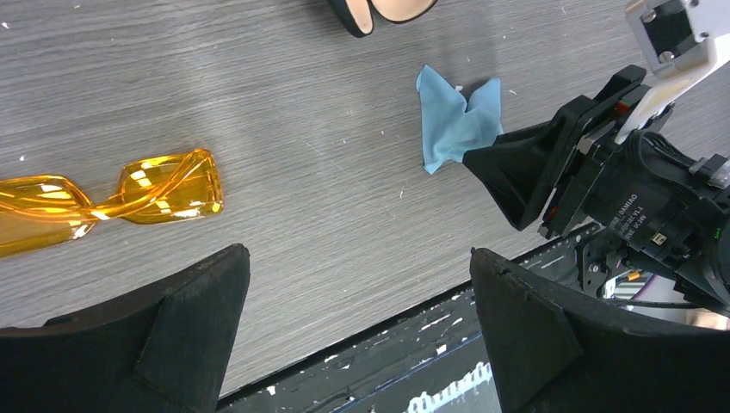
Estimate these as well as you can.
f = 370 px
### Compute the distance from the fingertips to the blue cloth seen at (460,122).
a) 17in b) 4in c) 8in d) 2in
c

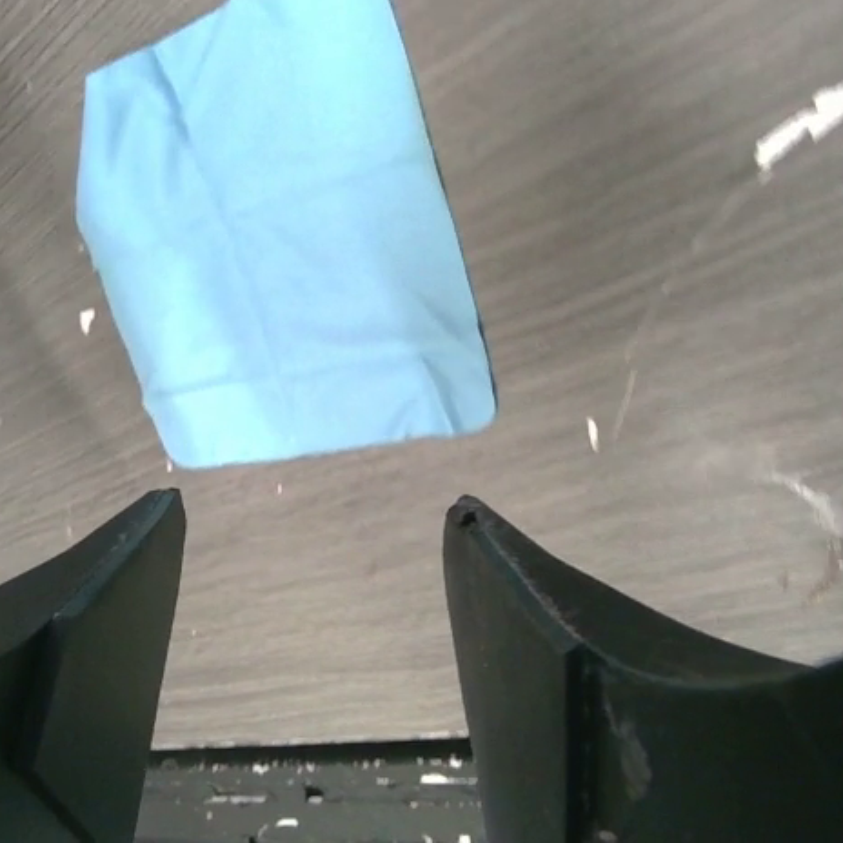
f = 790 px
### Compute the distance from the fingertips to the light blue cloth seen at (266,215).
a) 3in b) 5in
b

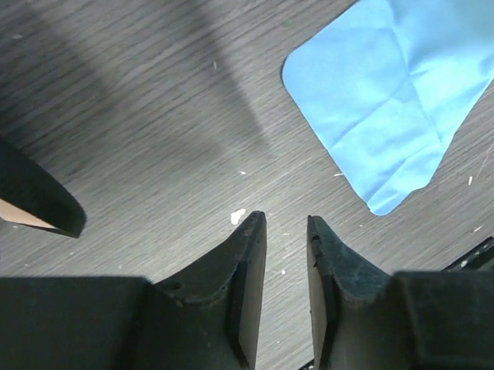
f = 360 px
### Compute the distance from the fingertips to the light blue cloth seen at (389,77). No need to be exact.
4in

